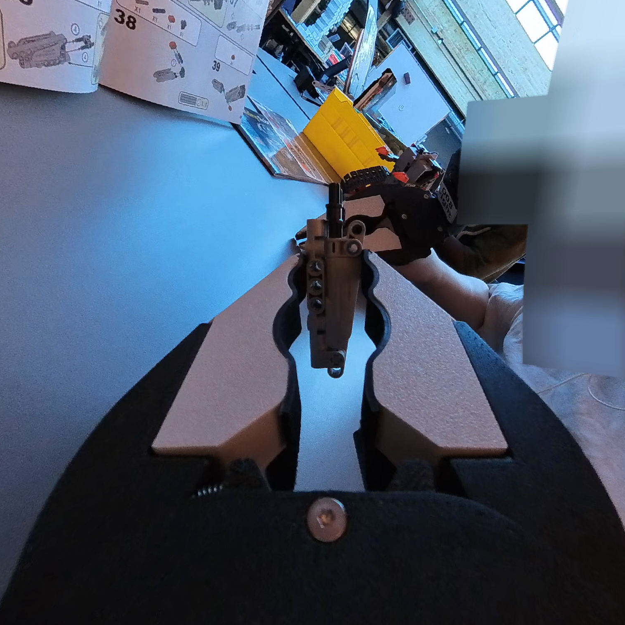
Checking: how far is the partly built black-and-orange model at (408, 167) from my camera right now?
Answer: 19.5 in
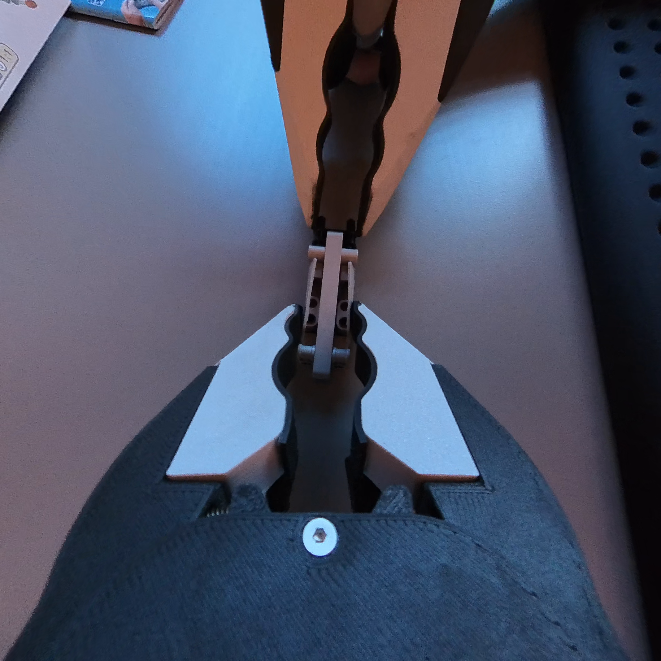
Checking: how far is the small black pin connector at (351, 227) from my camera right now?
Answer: 6.0 in
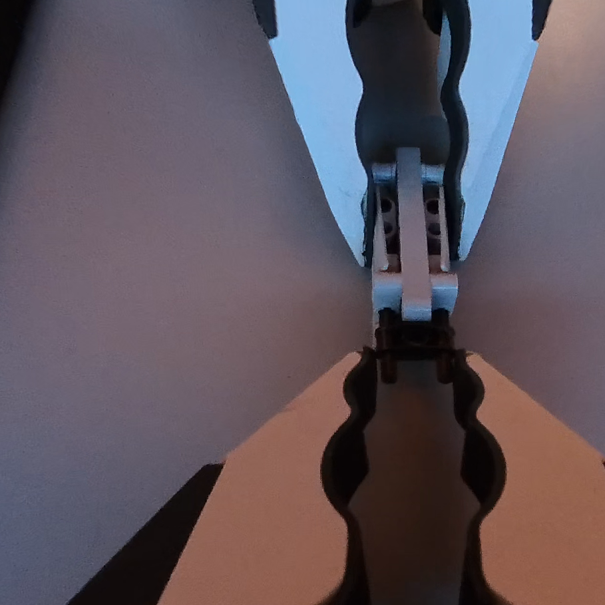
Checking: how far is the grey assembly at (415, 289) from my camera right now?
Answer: 5.7 in
